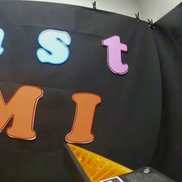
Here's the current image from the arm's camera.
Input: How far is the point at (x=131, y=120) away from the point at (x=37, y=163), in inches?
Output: 23.8 inches
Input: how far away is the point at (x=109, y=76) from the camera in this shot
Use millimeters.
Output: 966 millimeters
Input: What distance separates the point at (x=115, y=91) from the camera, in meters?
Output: 0.957 meters
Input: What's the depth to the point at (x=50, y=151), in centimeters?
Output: 77.9 centimeters
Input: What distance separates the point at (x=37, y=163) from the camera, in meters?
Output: 0.742 meters
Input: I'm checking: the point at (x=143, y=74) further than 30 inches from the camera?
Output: yes
